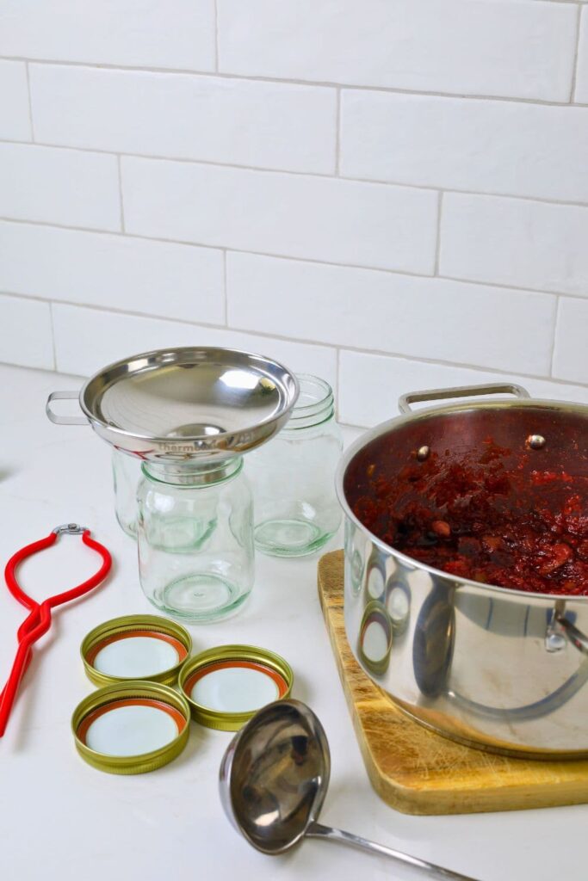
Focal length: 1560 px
**Question:** Camera distance of the pot side handle at <461, 393>?
Options: 1.67 metres | 0.82 metres | 1.17 metres | 0.57 metres
**Answer:** 1.17 metres

**Question:** How far back from the lens is the gold metal jar lid at <132, 727>?
Options: 1.53 metres | 1.06 metres
**Answer:** 1.06 metres

**Question:** Quick one: depth of the glass mason jar at <298, 476>?
Options: 1.27 metres | 0.37 metres | 0.68 metres
**Answer:** 1.27 metres

**Question:** If I'm looking through this camera, how far away is the stainless steel canning funnel at <185, 403>?
Options: 0.67 metres | 1.19 metres
**Answer:** 1.19 metres

**Question:** From where the camera sits, does the spot at <352, 292> lie nearer than the spot at <294, 627>?
Options: No | Yes
**Answer:** No

